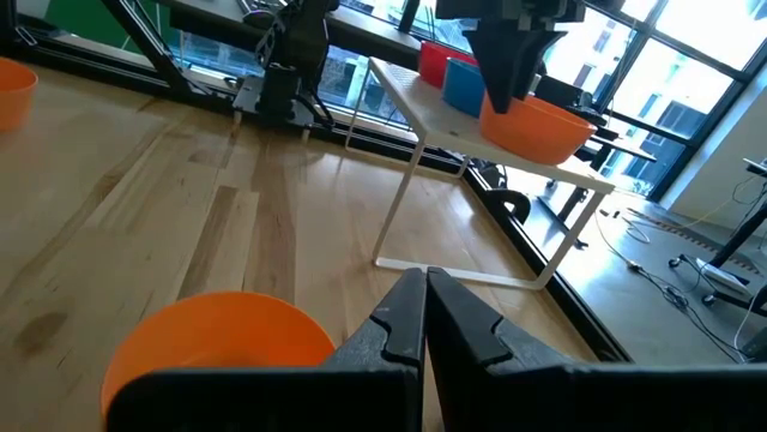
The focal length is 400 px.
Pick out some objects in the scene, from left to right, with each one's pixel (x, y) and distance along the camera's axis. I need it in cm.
- red bowl: [434, 57]; 56.8 cm
- white power strip: [714, 274]; 277.7 cm

